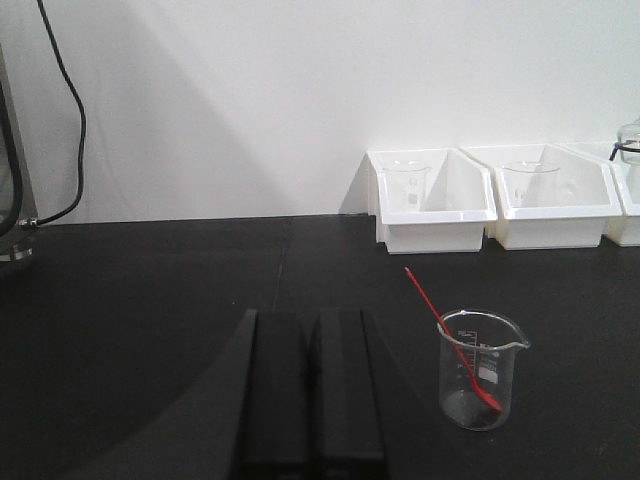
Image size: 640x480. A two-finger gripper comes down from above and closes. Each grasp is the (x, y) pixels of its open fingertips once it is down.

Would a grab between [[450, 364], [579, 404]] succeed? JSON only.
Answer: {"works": false, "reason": "finger_hits_object"}

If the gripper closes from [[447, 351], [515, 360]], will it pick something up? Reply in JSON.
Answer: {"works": false, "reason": "too_narrow"}

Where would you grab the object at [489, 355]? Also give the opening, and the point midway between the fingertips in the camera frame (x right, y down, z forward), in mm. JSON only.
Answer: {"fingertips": [[422, 347], [543, 365]], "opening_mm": 86, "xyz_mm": [131, 105, 377]}

